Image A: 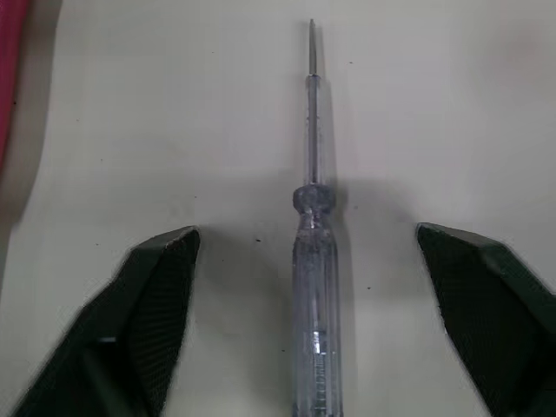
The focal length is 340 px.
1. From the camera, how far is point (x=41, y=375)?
About 5.6 cm from the camera.
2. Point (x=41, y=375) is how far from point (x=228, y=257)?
roughly 5.4 cm
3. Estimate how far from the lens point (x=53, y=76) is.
Point (x=53, y=76) sits about 11.9 cm away.
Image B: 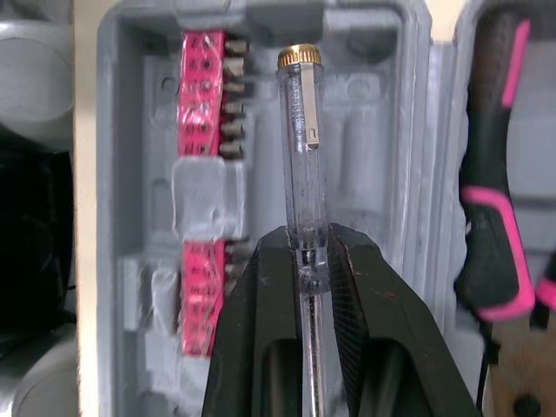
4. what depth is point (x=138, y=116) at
14.1 cm, roughly.
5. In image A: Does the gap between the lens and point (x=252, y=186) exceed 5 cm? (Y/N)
Y
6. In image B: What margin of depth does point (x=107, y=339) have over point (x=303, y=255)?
3.7 cm more distance.
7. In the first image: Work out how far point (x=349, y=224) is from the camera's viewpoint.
10.5 cm, roughly.
